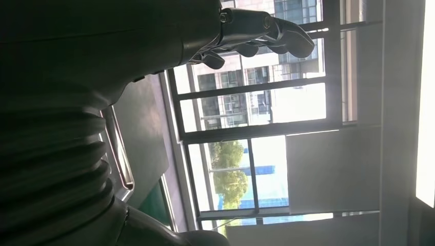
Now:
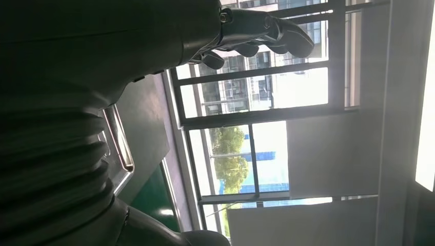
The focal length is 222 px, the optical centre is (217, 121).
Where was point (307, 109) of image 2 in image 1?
[306, 124]
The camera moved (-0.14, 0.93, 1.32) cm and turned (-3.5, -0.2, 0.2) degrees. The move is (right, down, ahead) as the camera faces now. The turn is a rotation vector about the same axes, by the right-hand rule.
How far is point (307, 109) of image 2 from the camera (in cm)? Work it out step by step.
Match in image 1: (306, 124)
Lens distortion: small
Corrected for the turn = (306, 124) rotated by (3.5, 0.2, -0.2) degrees = (307, 110)
Disparity in y = 110 - 109 = 1 px, too small to triangulate
Depth by eye ≈ 255.7 cm
